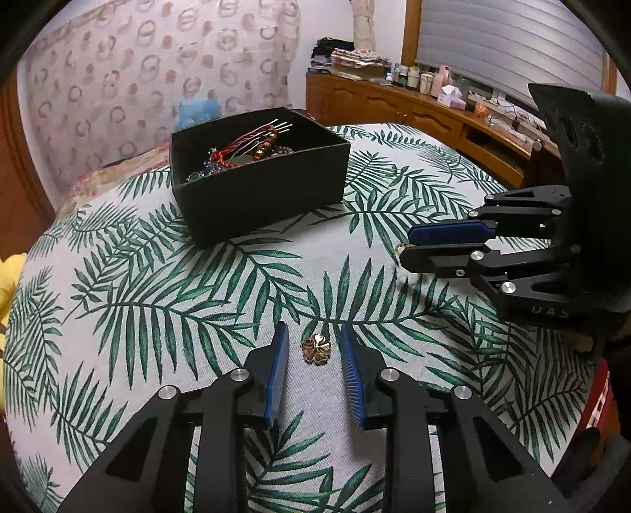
Q: Say which is nearer to the lens: the wooden sideboard or the round table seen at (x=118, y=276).
a. the round table
b. the wooden sideboard
A: a.
Q: Which one is closer to the lens, the black jewelry box or the gold clover charm, in this image?
a. the black jewelry box
b. the gold clover charm
A: b.
Q: i wonder if the gold clover charm is wider than 1.4 in
a. No
b. Yes
A: a.
